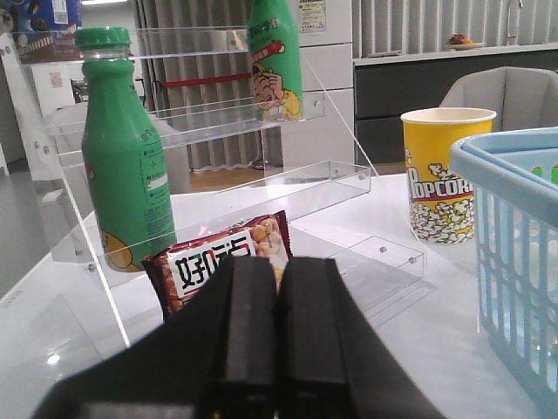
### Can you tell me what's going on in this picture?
A dark gripper reaches toward a white table holding a clear tiered rack with green bottles and a snack packet, next to a yellow popcorn tub and a light blue basket.

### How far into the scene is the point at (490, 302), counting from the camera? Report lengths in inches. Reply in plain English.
15.0 inches from the camera.

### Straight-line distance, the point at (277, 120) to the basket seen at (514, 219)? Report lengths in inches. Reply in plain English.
~12.1 inches

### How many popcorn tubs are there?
Just one.

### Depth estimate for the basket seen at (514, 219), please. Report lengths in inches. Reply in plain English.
I'd estimate 12.3 inches.

